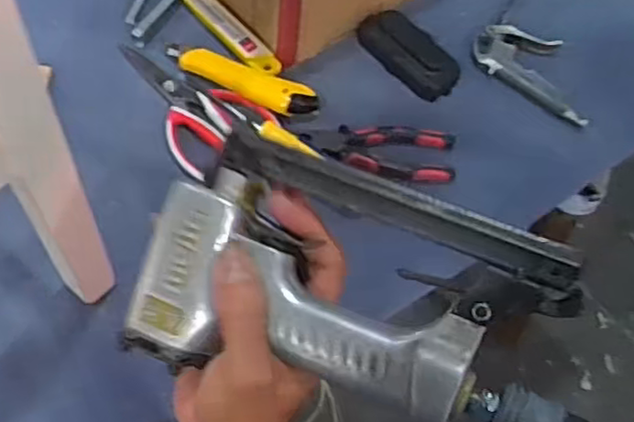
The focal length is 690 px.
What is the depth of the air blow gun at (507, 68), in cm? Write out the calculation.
Opposite edges: (471, 49), (588, 121)
Real size ~ 14.0 cm
Apparent size = sqrt((588 - 471)**2 + (121 - 49)**2) = 137 px
Depth = focal length * real size / apparent size = 690 * 14.0 / 137 = 70.5 cm
